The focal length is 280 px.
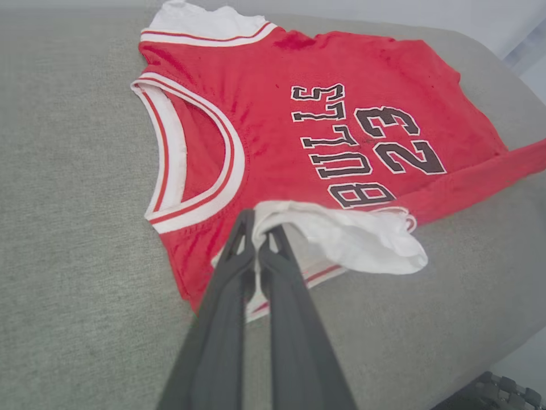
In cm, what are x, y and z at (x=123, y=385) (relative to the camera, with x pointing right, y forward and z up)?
(-9.1, 16.9, -11.0)

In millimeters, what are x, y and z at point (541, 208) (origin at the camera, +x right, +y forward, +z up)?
(341, 343, -4)

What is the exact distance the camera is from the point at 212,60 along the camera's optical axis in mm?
298

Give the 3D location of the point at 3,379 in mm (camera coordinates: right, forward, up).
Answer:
(-156, 153, -101)

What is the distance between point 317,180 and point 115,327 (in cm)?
19.2

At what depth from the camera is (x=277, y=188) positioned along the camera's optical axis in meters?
0.244

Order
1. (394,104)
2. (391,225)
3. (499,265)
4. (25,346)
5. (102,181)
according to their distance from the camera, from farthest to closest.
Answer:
1. (394,104)
2. (499,265)
3. (102,181)
4. (25,346)
5. (391,225)

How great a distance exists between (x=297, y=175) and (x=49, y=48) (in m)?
0.283

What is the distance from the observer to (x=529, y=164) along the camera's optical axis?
0.289 m

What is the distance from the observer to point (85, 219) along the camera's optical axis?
0.199 meters

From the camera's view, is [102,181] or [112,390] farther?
[102,181]

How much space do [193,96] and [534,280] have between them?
412 millimetres

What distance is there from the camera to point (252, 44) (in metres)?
0.327

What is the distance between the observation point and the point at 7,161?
204 mm

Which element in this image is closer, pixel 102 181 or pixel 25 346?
pixel 25 346

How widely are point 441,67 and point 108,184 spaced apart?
0.458 m

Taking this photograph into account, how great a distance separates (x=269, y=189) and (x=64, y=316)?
168mm

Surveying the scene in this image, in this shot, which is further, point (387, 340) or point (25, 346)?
point (387, 340)

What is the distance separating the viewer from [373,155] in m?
0.291

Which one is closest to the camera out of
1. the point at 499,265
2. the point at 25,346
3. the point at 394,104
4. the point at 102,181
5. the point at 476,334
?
the point at 25,346

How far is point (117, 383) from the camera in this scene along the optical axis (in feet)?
0.553

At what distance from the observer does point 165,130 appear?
24.6 cm

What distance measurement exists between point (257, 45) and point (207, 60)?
0.071m
